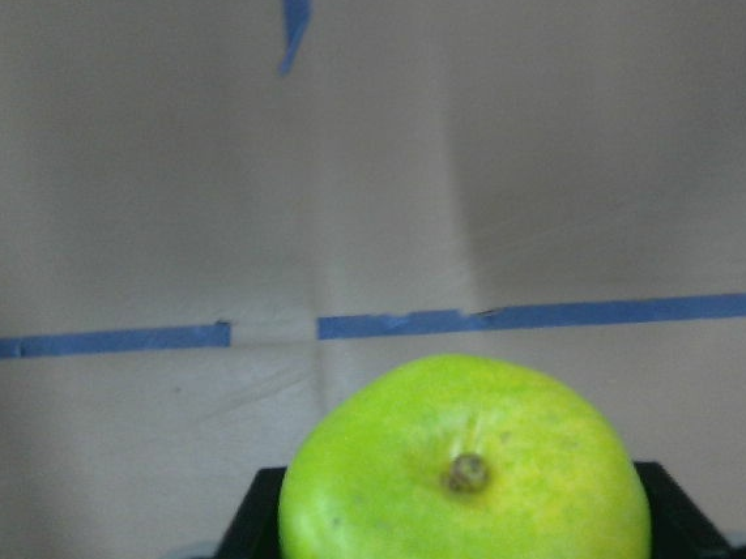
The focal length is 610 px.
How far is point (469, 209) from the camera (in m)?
0.228
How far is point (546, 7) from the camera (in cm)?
20.5
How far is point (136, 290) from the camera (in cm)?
24.7
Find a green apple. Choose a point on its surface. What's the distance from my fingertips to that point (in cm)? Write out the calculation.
Where the fingertips would meet: at (455, 483), depth ≈ 16.0 cm
Green apple: at (464, 466), depth ≈ 12.9 cm
Ahead = object depth − fingertip depth = 12.9 − 16.0 = -3.1 cm
Right of the fingertips ≈ 0.0 cm
Down from the fingertips ≈ -1.5 cm
Straight-line distance = √(ahead² + right² + down²) = √((-3.1)² + 0.0² + (-1.5)²) = 3.4 cm
